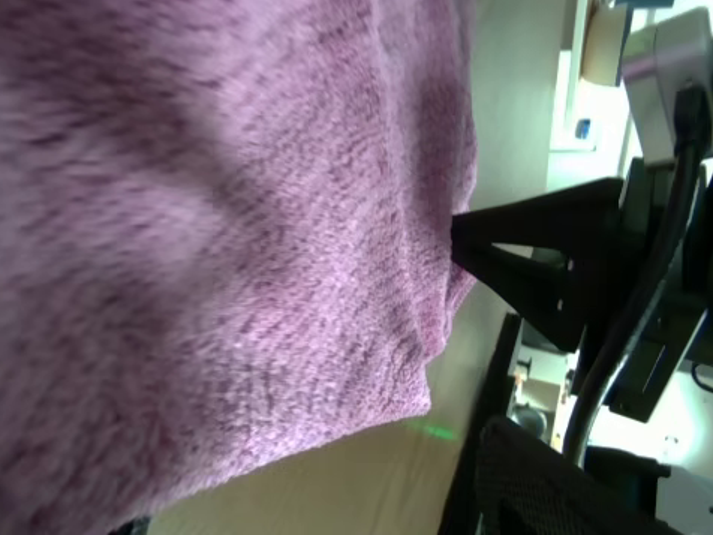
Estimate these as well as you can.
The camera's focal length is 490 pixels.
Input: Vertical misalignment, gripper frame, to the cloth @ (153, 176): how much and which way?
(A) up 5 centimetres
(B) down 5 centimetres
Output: (A) up 5 centimetres
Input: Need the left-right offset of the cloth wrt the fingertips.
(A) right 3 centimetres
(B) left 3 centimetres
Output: (B) left 3 centimetres
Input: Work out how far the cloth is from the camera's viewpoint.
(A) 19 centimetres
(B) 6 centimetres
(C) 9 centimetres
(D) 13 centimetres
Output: (C) 9 centimetres
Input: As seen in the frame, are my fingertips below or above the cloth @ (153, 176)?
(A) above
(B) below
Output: (B) below
